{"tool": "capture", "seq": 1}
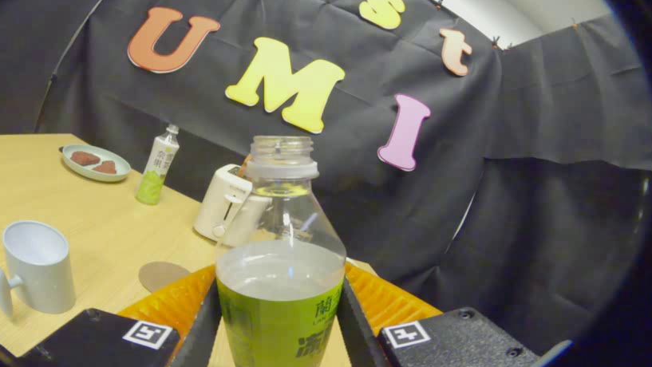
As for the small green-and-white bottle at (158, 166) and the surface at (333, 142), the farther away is the surface at (333, 142).
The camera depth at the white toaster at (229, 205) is 0.478 m.
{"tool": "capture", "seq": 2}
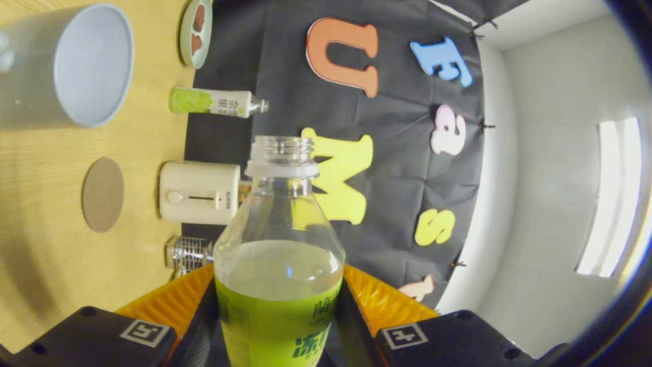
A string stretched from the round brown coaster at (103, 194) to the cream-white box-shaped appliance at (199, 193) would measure 0.201 m.
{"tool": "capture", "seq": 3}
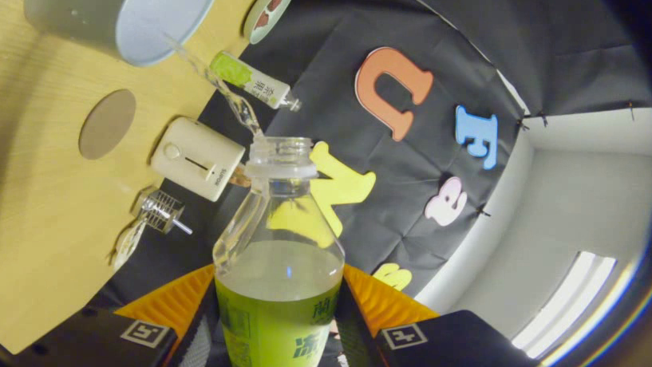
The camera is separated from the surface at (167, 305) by 0.081 m.
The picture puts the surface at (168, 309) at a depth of 0.078 m.
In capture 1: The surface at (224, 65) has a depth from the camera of 0.690 m.
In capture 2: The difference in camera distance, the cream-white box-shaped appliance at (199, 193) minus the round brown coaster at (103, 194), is 0.192 m.
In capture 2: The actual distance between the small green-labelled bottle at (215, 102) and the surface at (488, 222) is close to 1.544 m.
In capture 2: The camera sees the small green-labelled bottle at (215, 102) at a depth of 0.455 m.
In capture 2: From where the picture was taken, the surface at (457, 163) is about 1.067 m away.
